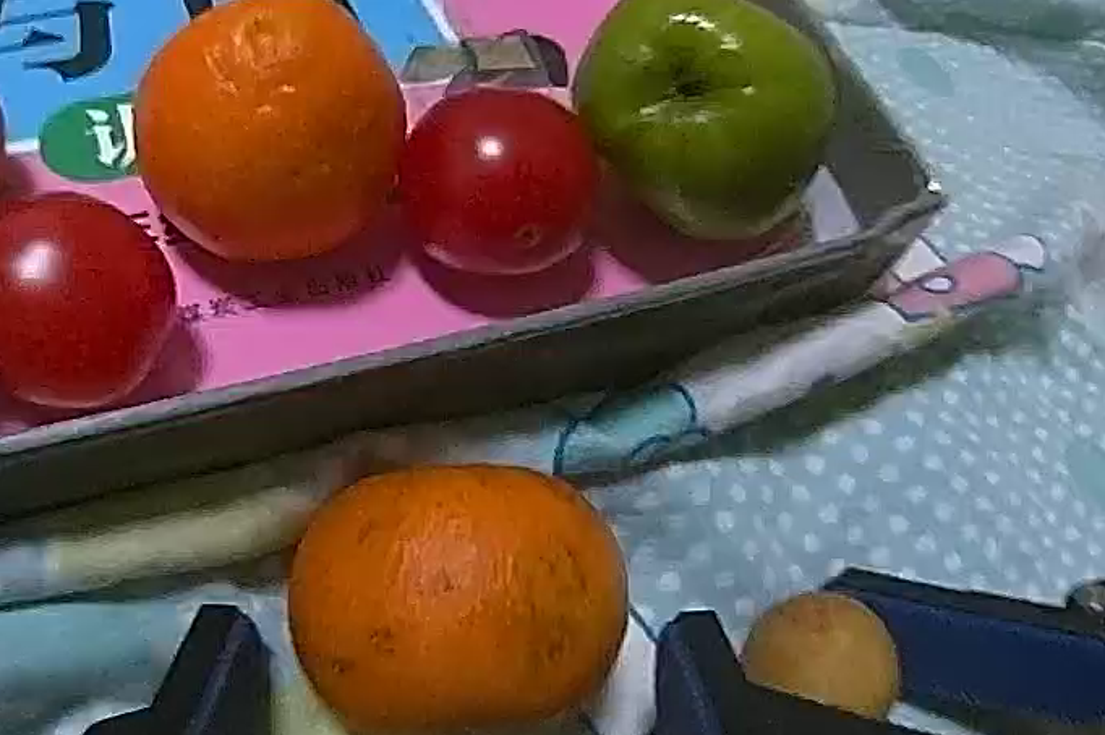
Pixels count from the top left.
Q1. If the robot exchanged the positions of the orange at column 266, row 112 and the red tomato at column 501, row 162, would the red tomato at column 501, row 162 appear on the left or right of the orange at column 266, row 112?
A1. Left

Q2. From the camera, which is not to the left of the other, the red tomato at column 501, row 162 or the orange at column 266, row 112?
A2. The red tomato

